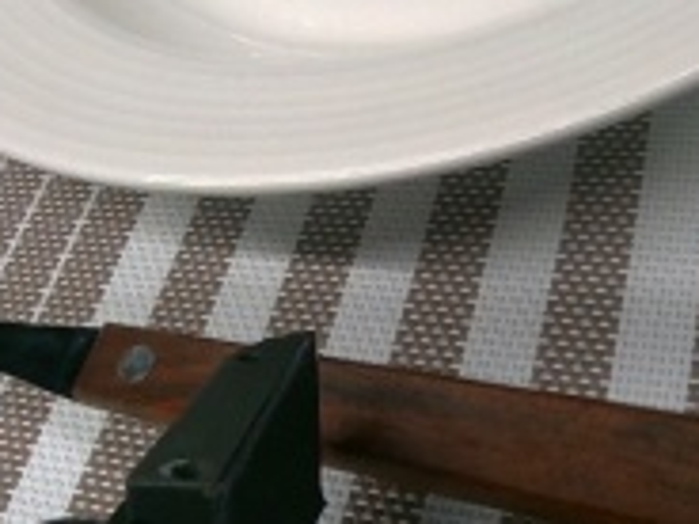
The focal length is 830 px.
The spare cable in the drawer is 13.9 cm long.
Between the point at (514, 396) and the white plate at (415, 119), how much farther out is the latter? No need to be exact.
around 2cm
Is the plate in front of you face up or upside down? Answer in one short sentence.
The plate is face up.
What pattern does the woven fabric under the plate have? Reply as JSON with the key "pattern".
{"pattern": "stripes"}
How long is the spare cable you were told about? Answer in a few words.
13.9 cm long
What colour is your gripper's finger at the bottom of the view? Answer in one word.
Black
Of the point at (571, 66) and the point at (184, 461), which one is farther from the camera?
the point at (571, 66)
